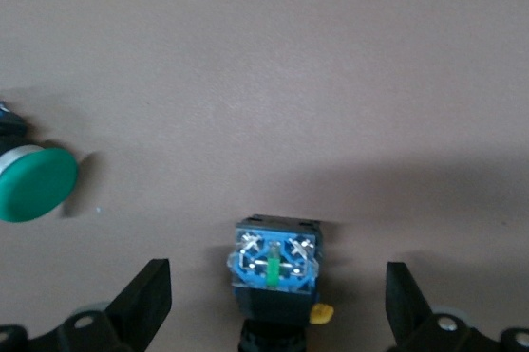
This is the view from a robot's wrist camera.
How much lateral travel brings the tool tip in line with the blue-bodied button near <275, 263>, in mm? Maybe 1 mm left.
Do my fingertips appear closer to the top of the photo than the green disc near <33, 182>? Nope.
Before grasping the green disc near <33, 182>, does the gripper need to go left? yep
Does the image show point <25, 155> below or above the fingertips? In the image, point <25, 155> is above the fingertips.
